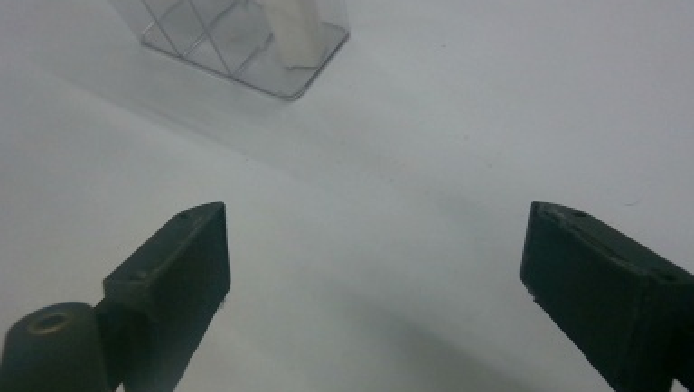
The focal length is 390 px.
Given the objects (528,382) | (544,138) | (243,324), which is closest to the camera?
(528,382)

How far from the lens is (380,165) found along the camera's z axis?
174 mm

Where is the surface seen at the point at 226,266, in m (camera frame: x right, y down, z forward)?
(-0.030, 0.017, 0.096)

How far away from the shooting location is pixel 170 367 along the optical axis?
6.8 cm

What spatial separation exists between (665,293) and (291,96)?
0.566ft

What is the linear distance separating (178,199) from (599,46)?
8.29 inches

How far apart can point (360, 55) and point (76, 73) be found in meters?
0.177

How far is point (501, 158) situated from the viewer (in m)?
0.166

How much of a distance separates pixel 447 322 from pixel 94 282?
5.77 inches

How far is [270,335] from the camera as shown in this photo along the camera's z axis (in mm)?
144

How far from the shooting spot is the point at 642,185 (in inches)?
5.96

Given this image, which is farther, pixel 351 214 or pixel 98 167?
pixel 98 167

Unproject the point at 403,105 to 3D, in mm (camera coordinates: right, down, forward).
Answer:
(27, -43, 188)

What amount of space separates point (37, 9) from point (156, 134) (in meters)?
0.184

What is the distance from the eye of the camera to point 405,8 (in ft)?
0.727

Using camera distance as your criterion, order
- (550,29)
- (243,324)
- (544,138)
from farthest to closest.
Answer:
(550,29)
(544,138)
(243,324)

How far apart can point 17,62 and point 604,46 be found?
34.5 centimetres

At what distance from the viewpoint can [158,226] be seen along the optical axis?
0.573 feet

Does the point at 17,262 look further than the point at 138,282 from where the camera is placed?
Yes

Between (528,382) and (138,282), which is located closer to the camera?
(138,282)

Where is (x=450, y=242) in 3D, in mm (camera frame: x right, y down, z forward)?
(40, 18, 152)

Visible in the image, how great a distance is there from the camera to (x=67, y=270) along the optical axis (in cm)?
17.0

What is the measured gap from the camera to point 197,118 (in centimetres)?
20.4
